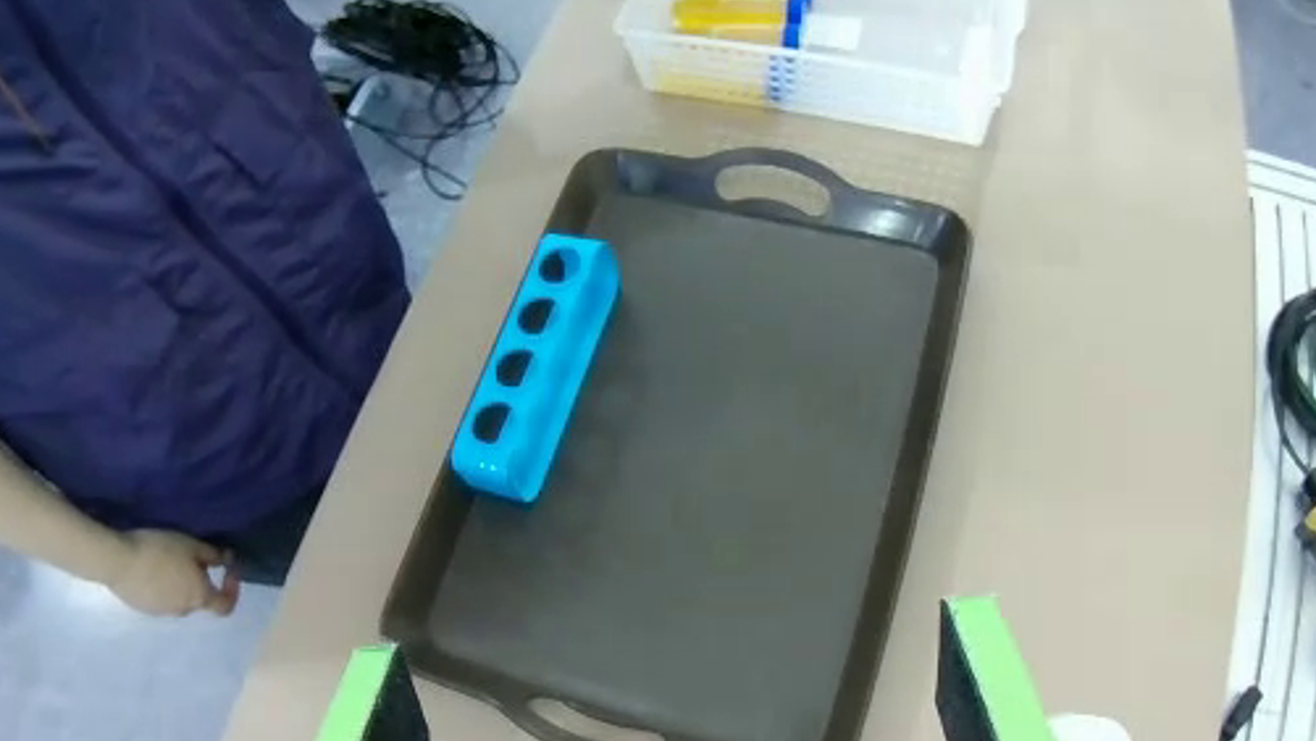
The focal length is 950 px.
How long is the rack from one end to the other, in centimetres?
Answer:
17.5 cm.
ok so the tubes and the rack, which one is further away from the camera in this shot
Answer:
The tubes.
